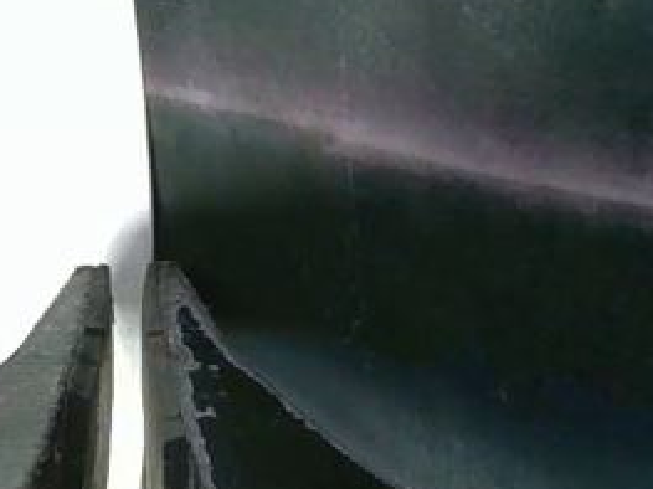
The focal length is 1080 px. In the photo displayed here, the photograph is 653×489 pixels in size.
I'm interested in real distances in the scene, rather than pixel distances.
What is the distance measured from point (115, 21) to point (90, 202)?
0.105ft

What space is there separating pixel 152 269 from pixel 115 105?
2.2 centimetres

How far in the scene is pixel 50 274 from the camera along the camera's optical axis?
0.169 meters

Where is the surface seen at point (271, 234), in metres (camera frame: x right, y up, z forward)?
(-0.007, 0.001, 0.130)

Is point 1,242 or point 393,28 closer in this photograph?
point 393,28

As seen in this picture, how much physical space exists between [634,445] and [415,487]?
0.104 ft

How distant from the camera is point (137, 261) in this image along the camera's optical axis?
0.496 ft

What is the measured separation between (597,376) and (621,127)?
2.6cm

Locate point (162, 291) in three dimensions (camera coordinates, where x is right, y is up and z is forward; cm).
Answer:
(-2.0, -0.6, 13.2)

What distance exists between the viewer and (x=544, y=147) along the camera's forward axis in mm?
101

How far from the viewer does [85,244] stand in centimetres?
15.8

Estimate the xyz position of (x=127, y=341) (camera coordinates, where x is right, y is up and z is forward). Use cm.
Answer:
(-2.1, -1.0, 11.2)

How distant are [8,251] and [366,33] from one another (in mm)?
91

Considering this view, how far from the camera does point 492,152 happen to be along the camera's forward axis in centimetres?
10.5

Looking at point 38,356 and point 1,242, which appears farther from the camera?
point 1,242

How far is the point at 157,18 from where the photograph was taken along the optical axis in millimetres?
126

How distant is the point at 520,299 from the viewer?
0.363ft

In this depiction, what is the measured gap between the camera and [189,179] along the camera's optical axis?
0.444ft

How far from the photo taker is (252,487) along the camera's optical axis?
0.078 m

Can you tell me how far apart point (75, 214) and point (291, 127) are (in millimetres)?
51
